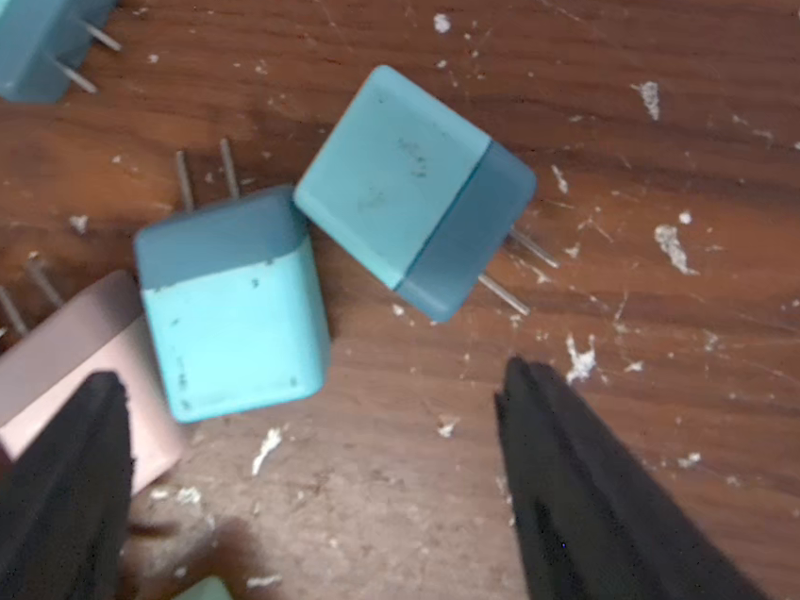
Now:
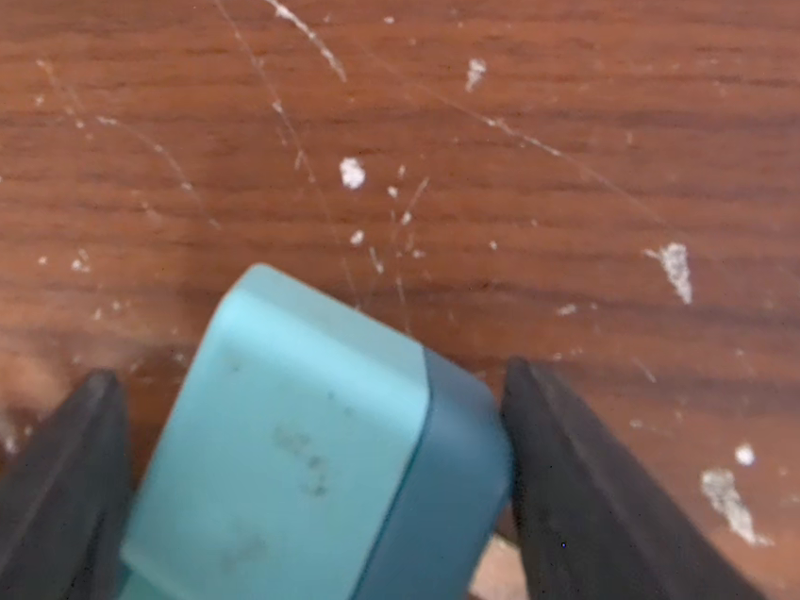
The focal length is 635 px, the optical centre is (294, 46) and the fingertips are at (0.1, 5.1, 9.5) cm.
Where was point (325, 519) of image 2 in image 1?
[422, 189]
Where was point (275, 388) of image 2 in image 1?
[403, 116]
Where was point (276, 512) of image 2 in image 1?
[394, 183]
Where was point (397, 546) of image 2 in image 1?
[461, 213]
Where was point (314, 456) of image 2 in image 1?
[420, 156]
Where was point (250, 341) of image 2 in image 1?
[389, 89]
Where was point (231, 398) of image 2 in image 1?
[375, 119]
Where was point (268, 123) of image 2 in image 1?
out of view
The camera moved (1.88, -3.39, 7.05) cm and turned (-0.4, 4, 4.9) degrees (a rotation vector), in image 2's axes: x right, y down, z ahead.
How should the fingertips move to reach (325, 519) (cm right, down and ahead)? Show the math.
In image 1: (422, 189)
Lens distortion: small
Without the rotation = (422, 189) rotated by (0.4, -4, -4.9) degrees = (388, 173)
Parallax in y = 173 - 519 = -346 px
Pixels from centre = 173 - 46 = 127 px
Depth = (focal length * move down - pixels from centre * move ahead) / parallax = (635 * (-3.39) - 127 * 7.05) / (-346) = (-2152.65 - 895.35) / (-346) = -3048 / (-346) = 8.8 cm
Right of the camera: about 0.4 cm
Down from the camera: about 6.1 cm
From the fingertips = (right, down, depth) - fingertips = (0.4, 6.1, 8.8) - (0.1, 5.1, 9.5) = (0.3, 1.0, -0.7) cm
Between the fingers? yes
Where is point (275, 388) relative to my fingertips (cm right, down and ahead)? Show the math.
In image 1: (403, 116)
Lens distortion: small
Without the rotation = (403, 116) rotated by (0.4, -4, -4.9) degrees = (363, 103)
Parallax in y = 103 - 388 = -285 px
Pixels from centre = 103 - 46 = 57 px
Depth = (focal length * move down - pixels from centre * move ahead) / parallax = (635 * (-3.39) - 57 * 7.05) / (-285) = (-2152.65 - 401.85) / (-285) = -2554.5 / (-285) = 9.0 cm
Right of the camera: about -0.3 cm
Down from the camera: about 4.5 cm
From the fingertips = (right, down, depth) - fingertips = (-0.3, 4.5, 9.0) - (0.1, 5.1, 9.5) = (-0.4, -0.6, -0.5) cm
Between the fingers? yes
